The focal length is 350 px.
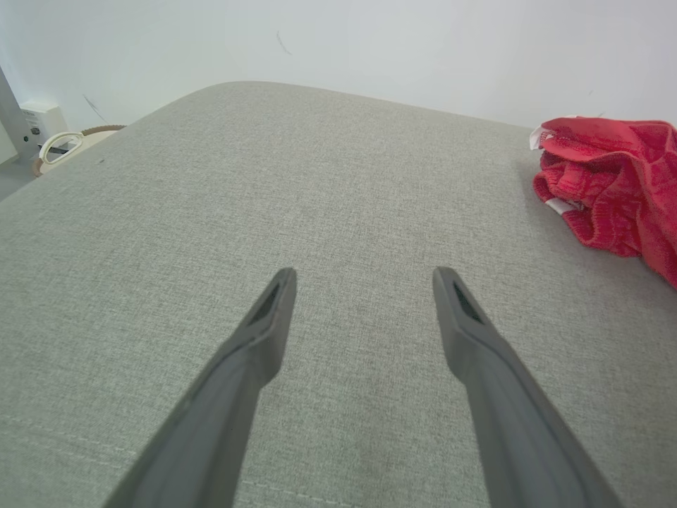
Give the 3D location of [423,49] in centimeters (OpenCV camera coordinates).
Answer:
(13.4, -32.6, 52.5)

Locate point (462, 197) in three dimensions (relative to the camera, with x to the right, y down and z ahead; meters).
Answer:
(0.095, -0.043, 0.257)

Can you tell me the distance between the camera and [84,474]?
14.2cm

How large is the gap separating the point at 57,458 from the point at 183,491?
144 mm

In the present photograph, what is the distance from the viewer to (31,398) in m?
0.163

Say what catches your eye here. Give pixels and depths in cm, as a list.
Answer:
- garment [649,183]: 18.9 cm

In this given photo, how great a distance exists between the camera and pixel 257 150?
298mm

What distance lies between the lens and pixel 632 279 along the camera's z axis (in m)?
0.210

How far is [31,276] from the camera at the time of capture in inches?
8.11

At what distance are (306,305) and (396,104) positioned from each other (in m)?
0.327

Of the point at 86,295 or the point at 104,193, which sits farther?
the point at 104,193

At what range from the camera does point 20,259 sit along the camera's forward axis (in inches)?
8.47

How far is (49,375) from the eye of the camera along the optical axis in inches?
6.68

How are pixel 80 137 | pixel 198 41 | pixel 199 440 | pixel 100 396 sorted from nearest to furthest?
pixel 199 440 < pixel 100 396 < pixel 198 41 < pixel 80 137

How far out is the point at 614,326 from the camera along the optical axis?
18.7 cm

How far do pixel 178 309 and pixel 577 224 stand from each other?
26.4 centimetres

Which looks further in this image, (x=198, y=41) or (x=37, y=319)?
(x=198, y=41)

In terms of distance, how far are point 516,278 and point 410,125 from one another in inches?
8.52
